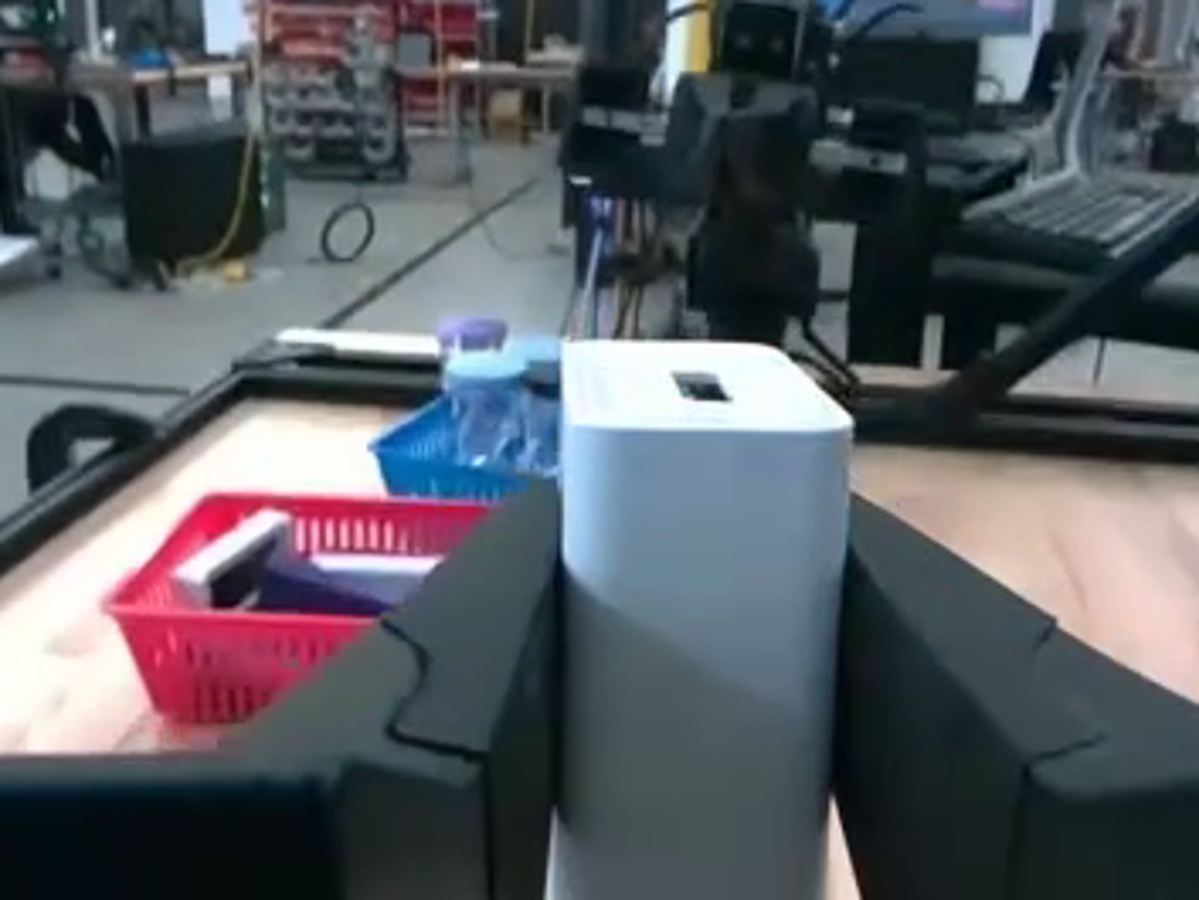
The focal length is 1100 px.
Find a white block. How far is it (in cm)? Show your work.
Pixel: (698, 565)
Edge pixels: (566, 638), (834, 646)
Apparent size = √((834 - 566)² + (646 - 638)²) = 268 px
Real size ≈ 2.1 cm
Depth = focal length · real size / apparent size = 1100 · 2.1 / 268 = 8.6 cm
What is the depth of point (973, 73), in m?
1.212
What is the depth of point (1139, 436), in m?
0.693
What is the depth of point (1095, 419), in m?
0.731
